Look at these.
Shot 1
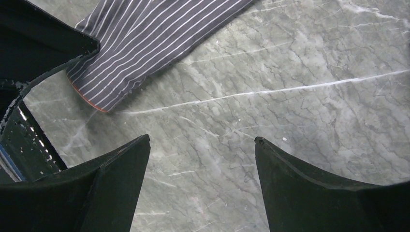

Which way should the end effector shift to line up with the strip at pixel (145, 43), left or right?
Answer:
left
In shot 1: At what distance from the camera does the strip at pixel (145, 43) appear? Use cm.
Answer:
19.7 cm
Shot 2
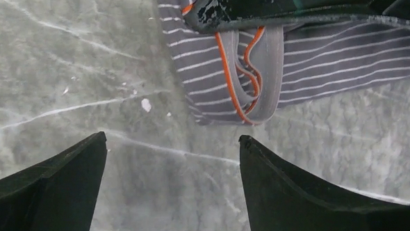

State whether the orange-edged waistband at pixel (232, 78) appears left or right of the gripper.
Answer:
right
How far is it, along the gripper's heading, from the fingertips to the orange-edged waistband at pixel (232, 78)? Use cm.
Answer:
2.6 cm
